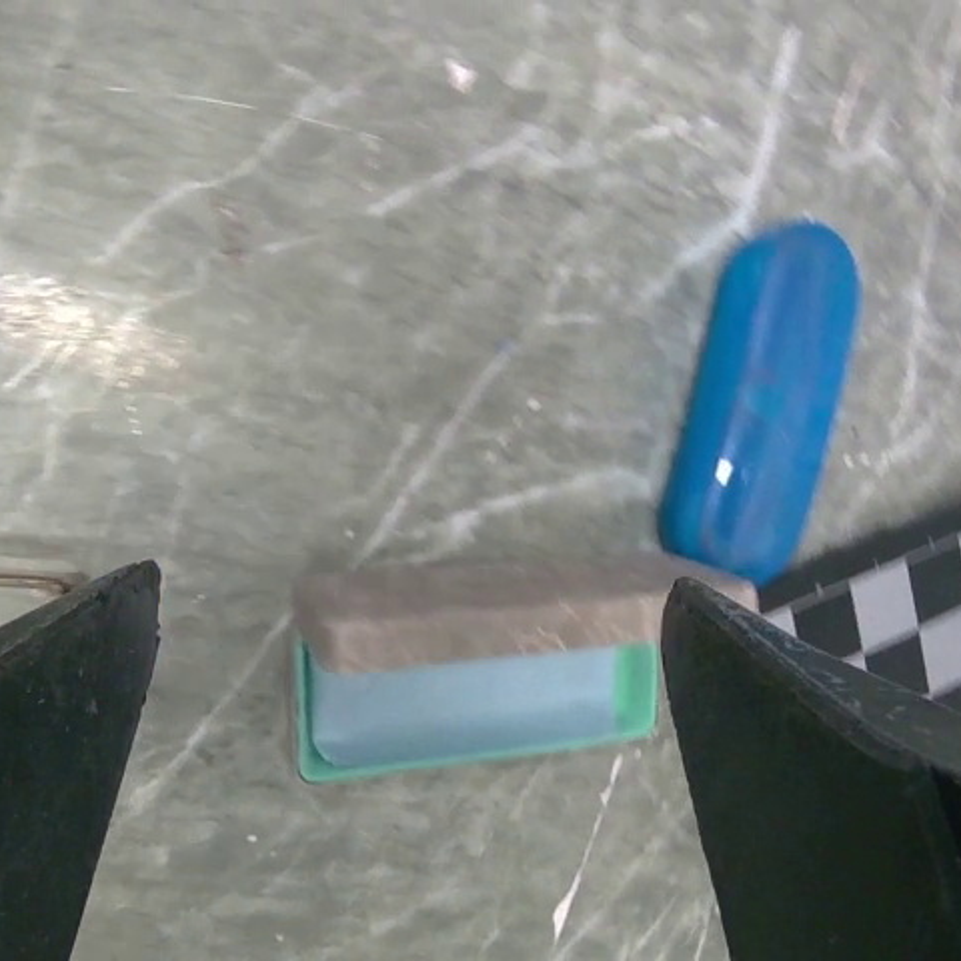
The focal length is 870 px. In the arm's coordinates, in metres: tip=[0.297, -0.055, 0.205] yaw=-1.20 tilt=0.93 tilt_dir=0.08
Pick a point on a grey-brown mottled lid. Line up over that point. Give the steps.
Grey-brown mottled lid: pixel (401, 615)
Where the gripper would land: (244, 520)
Offset right in the image ≈ 0.036 m
Offset up in the image ≈ -0.025 m
Image right, in the arm's axes = (cos(yaw), sin(yaw)) = (cos(-1.20), sin(-1.20)) = (0.362, -0.932)
Image up, in the arm's axes = (-sin(yaw), cos(yaw)) = (0.932, 0.362)
Move = offset right × image right + offset up × image up = 0.036 × (0.362, -0.932) + (-0.025) × (0.932, 0.362) = (-0.010, -0.043) m
Target = tip + move = (0.297, -0.055) + (-0.010, -0.043) = (0.287, -0.098) m
Length of the move = √((-0.010)² + (-0.043)²) = 0.044 m
Lined up before moving (within 0.02 m)? 0.044 ≥ 0.02, so no
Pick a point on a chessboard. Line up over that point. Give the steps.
Chessboard: pixel (937, 605)
Where the gripper would land: (244, 520)
Offset right in the image ≈ 0.332 m
Offset up in the image ≈ -0.043 m
Image right, in the arm's axes = (cos(yaw), sin(yaw)) = (cos(-1.20), sin(-1.20)) = (0.362, -0.932)
Image up, in the arm's axes = (-sin(yaw), cos(yaw)) = (0.932, 0.362)
Move = offset right × image right + offset up × image up = 0.332 × (0.362, -0.932) + (-0.043) × (0.932, 0.362) = (0.080, -0.325) m
Target = tip + move = (0.297, -0.055) + (0.080, -0.325) = (0.377, -0.380) m
Length of the move = √(0.080² + (-0.325)²) = 0.335 m
Lined up before moving (within 0.02 m)? 0.335 ≥ 0.02, so no
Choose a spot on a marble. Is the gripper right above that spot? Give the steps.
Marble: pixel (267, 331)
Where the gripper would land: (244, 520)
Offset right in the image ≈ 0.008 m
Offset up in the image ≈ 0.072 m
Image right, in the arm's axes = (cos(yaw), sin(yaw)) = (cos(-1.20), sin(-1.20)) = (0.362, -0.932)
Image up, in the arm's axes = (-sin(yaw), cos(yaw)) = (0.932, 0.362)
Move = offset right × image right + offset up × image up = 0.008 × (0.362, -0.932) + 0.072 × (0.932, 0.362) = (0.070, 0.019) m
Target = tip + move = (0.297, -0.055) + (0.070, 0.019) = (0.367, -0.036) m
Length of the move = √(0.070² + 0.019²) = 0.073 m
Lined up (within 0.02 m)? 0.073 ≥ 0.02, so no
